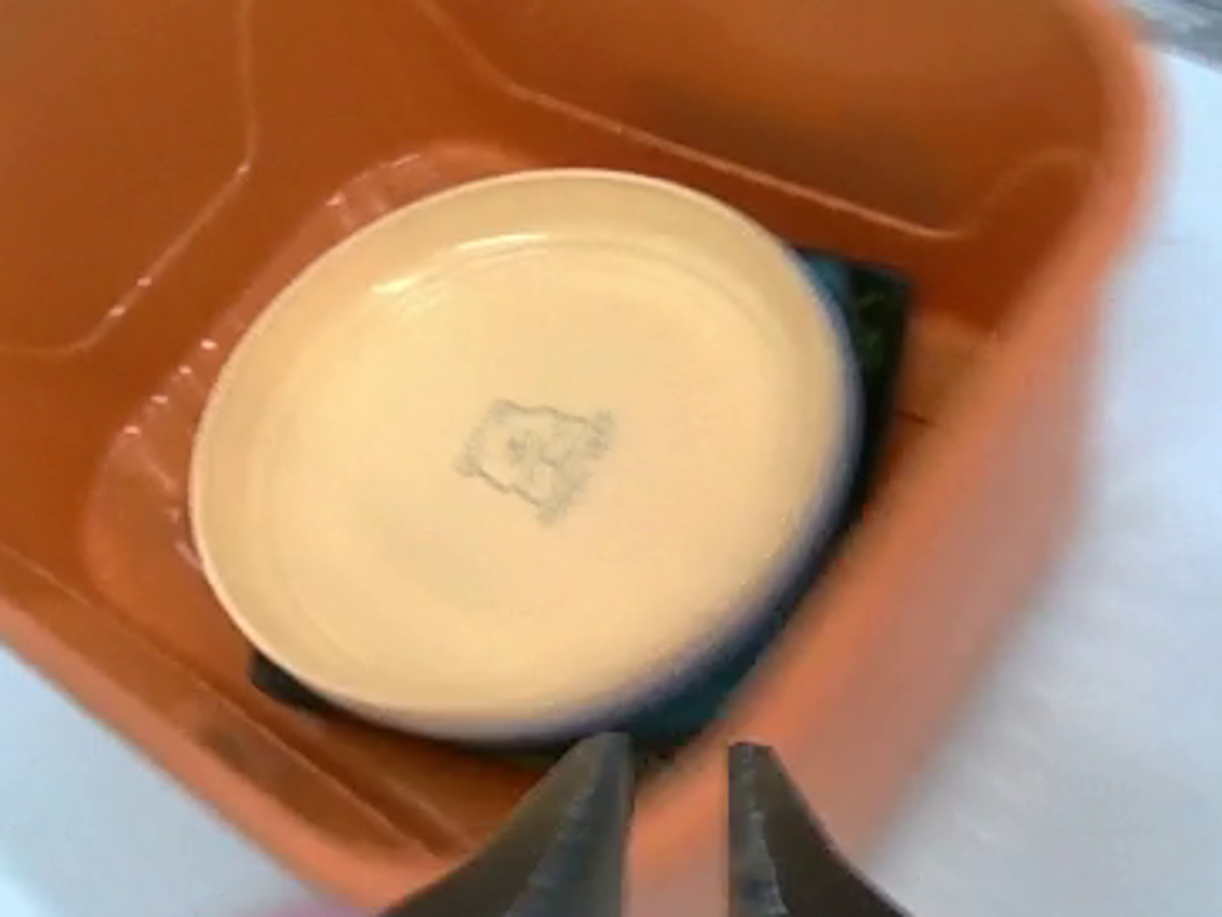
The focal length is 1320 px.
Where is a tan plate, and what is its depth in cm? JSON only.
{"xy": [522, 451], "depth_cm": 40.9}
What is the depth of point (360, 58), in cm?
51.9
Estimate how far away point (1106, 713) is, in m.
0.401
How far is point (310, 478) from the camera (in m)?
0.414
